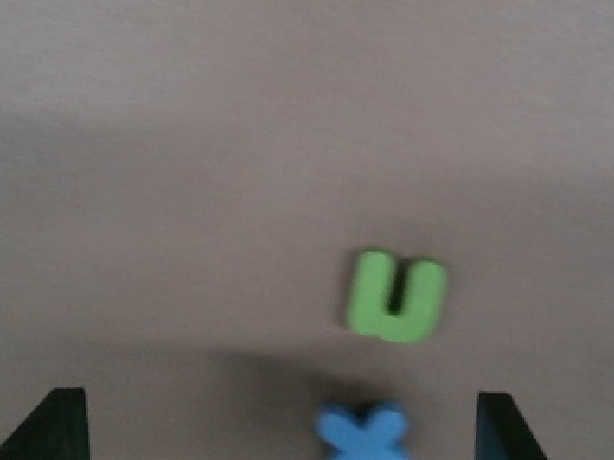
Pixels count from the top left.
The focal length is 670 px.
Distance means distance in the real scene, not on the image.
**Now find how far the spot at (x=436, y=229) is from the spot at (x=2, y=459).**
I'd say 12.0 cm.

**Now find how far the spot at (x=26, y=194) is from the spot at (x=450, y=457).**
I'd say 14.6 cm.

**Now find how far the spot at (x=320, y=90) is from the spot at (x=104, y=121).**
I'd say 6.2 cm.

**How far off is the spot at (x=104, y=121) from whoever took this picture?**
I'd say 19.0 cm.

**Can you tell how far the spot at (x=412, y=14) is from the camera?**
The spot at (x=412, y=14) sits about 18.1 cm away.

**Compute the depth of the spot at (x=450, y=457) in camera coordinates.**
Somewhere near 20.2 cm.

